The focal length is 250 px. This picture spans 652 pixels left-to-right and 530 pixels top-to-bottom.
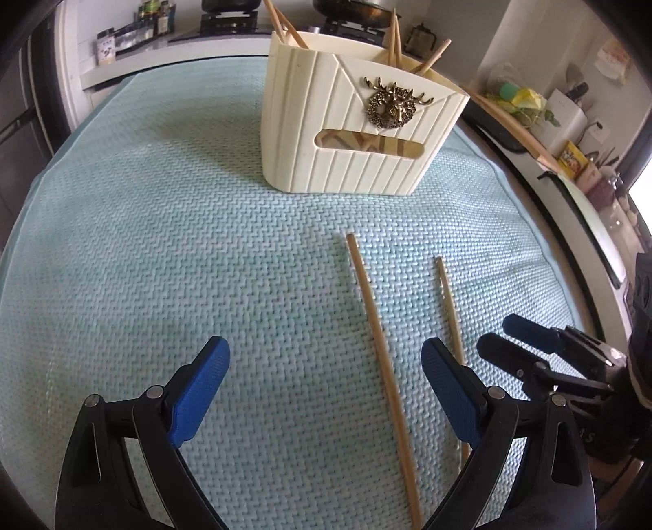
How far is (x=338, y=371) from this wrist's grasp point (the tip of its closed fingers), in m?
0.03

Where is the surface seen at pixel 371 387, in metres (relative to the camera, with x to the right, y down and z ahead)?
(0.030, 0.072, 0.142)

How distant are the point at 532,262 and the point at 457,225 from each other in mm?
147

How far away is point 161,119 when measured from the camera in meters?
0.24

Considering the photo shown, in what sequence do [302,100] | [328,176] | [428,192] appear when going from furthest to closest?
[428,192] > [328,176] > [302,100]

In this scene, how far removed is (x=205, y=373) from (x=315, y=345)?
0.256 feet

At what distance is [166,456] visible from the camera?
39 millimetres

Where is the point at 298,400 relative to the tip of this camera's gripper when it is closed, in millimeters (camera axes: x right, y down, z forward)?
(-14, 40, 0)

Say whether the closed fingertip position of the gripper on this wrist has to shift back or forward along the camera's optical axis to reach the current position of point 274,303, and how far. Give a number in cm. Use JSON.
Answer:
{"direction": "forward", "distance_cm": 2.8}

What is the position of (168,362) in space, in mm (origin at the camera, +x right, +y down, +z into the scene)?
(-94, 56, 124)

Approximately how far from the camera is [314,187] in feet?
0.69

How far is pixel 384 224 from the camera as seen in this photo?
21.3cm

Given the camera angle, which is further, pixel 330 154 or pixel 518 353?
pixel 330 154

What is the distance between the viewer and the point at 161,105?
0.871 ft

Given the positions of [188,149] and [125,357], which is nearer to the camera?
[125,357]

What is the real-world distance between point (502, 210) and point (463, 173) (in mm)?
81

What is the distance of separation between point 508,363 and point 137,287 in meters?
0.25

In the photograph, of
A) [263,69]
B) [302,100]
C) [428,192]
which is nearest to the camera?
[302,100]

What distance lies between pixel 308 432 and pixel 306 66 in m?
0.21

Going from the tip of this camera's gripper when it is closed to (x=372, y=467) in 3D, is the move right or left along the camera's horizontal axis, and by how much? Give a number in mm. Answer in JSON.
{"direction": "right", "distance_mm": 29}

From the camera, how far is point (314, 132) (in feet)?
0.53

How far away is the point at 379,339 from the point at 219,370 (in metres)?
0.10

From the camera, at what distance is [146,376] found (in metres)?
0.12

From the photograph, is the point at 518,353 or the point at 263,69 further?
the point at 263,69

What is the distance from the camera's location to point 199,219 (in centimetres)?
17.9

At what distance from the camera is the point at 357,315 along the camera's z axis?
0.17 meters

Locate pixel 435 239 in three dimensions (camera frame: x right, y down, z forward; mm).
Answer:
(106, -29, 221)
